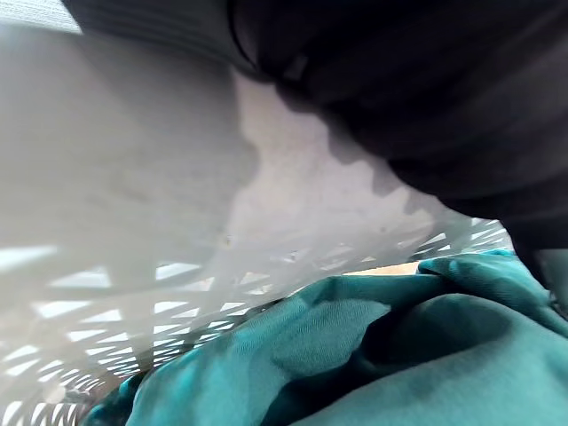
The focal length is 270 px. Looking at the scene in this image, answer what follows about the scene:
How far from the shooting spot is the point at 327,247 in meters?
0.100

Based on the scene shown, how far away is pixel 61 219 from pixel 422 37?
2.86 inches

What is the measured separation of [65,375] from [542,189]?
7.64 inches

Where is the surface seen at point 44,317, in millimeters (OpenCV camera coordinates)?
(-72, 28, 77)

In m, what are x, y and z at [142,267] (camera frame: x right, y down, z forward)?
(-0.041, 0.013, 0.073)

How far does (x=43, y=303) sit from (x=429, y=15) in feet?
0.355

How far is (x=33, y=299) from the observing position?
69mm

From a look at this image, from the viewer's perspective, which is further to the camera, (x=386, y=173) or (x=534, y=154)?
(x=386, y=173)

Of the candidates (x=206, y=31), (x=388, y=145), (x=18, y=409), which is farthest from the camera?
(x=18, y=409)

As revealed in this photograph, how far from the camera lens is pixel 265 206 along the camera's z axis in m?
0.069

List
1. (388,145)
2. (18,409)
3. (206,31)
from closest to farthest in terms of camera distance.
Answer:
(206,31), (388,145), (18,409)

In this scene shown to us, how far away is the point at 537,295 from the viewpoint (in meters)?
0.103

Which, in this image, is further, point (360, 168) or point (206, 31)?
point (360, 168)

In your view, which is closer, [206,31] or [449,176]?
[206,31]

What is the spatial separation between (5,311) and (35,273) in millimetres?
18

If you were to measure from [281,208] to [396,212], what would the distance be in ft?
0.152

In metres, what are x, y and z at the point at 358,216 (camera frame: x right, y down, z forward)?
(0.023, -0.002, 0.089)

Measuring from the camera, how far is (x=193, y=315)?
4.43 inches

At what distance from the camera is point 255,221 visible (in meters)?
0.072

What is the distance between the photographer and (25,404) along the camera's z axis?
116 mm

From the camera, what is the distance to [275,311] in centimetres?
11.9

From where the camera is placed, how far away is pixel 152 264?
0.073 meters
